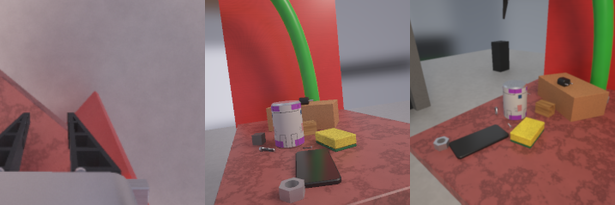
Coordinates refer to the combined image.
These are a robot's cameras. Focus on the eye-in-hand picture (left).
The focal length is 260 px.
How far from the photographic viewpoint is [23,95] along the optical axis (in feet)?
1.50

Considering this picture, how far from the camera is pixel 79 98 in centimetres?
116.9

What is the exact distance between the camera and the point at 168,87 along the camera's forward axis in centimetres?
120.8

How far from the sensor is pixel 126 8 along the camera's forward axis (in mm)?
1087
